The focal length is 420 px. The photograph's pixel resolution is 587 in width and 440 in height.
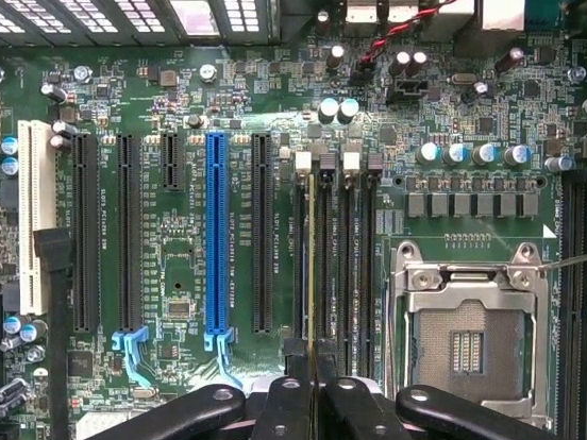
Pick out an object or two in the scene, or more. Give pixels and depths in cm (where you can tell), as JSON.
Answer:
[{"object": "ram", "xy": [312, 264]}, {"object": "processor socket", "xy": [469, 334], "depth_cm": 19.4}]

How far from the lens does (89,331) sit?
0.18 m

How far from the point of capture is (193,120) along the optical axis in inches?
7.46

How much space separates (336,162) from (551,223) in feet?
0.34

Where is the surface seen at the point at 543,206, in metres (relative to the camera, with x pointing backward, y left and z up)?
(-0.197, -0.117, 0.006)

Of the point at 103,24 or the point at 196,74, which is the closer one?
the point at 103,24

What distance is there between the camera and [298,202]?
7.60 inches

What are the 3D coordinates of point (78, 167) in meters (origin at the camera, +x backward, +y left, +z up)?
(-0.183, 0.096, 0.023)

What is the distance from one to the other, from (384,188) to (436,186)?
24 mm

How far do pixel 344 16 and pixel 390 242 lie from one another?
0.10 meters

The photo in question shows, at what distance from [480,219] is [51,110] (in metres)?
0.21

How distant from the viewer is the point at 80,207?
7.34 inches

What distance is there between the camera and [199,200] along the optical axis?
195 mm

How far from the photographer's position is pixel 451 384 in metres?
0.19

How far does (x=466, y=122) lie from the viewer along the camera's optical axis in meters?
0.20

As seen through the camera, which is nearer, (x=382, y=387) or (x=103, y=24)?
(x=103, y=24)

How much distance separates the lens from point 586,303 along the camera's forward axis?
19.7 centimetres
